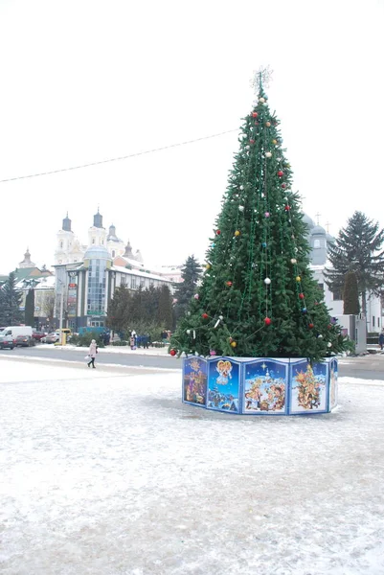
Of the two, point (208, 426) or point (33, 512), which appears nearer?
point (33, 512)

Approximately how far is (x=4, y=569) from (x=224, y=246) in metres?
7.94

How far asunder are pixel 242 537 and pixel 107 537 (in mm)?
1084

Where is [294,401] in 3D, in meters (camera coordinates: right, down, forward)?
(2.05, 2.27, 9.58)

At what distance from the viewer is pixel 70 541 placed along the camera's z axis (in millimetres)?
3719

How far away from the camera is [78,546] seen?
3.64 metres

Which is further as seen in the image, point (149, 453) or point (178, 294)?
point (178, 294)

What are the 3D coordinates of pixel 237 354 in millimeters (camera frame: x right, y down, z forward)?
(944, 1367, 9836)

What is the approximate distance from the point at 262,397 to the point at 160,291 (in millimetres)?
52334

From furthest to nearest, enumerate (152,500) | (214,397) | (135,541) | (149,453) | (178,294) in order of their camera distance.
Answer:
(178,294) → (214,397) → (149,453) → (152,500) → (135,541)

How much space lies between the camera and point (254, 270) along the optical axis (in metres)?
10.0

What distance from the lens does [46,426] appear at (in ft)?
26.2

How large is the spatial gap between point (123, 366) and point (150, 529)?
60.2ft

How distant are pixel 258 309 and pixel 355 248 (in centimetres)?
4508

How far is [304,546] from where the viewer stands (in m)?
3.71

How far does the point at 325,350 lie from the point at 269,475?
15.7 ft

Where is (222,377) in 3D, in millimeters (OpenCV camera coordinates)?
(626, 1828, 9781)

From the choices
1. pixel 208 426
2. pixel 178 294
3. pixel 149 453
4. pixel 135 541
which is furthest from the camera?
pixel 178 294

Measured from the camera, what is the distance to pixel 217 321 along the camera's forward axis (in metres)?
9.85

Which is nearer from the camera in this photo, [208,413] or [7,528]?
[7,528]

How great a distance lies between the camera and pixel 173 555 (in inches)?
139

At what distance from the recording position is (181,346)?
35.1 ft

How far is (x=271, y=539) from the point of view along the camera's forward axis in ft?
12.6
